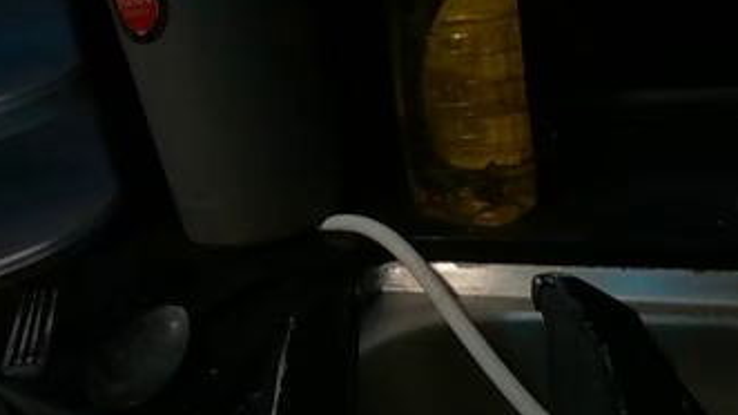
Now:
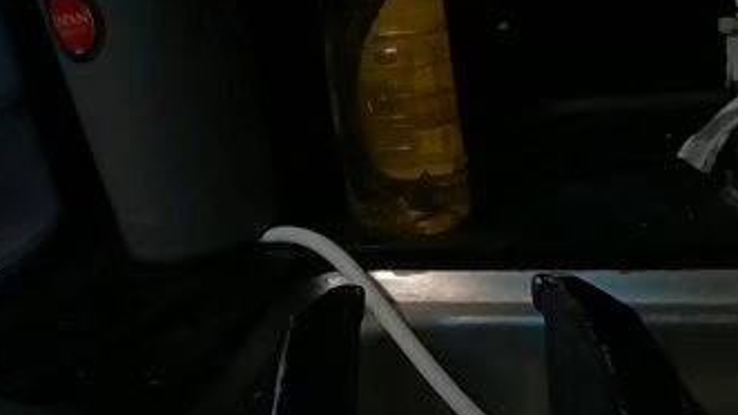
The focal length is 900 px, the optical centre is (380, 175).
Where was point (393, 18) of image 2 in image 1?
[462, 3]
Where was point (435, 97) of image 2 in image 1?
[504, 84]
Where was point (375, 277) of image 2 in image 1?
[437, 269]
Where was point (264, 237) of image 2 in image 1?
[323, 225]
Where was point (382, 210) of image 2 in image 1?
[445, 200]
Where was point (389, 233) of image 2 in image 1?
[452, 223]
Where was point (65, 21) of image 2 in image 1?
[129, 1]
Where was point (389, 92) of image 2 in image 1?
[455, 79]
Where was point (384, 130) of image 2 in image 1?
[450, 118]
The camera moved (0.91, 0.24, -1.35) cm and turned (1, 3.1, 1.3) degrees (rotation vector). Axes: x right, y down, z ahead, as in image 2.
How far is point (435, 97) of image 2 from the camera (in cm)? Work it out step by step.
Same point in image 1: (504, 84)
Lens distortion: small
Corrected for the turn = (504, 84) rotated by (-1, -3.1, -1.3) degrees = (453, 98)
Disparity in x = 453 - 435 = 18 px
Pixels from centre = 453 - 380 = 73 px
Depth = (focal length * move right - pixels from centre * move ahead) / disparity = (900 * 0.91 - 73 * (-1.35)) / 18 = (819 - (-98.55)) / 18 = 917.55 / 18 = 51.0 cm
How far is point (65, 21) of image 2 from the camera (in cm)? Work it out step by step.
Same point in image 1: (129, 1)
Lens distortion: small
Corrected for the turn = (129, 1) rotated by (-1, -3.1, -1.3) degrees = (73, 21)
Disparity in x = 73 - 65 = 8 px, too small to triangulate
Estimated depth ≈ 48.8 cm
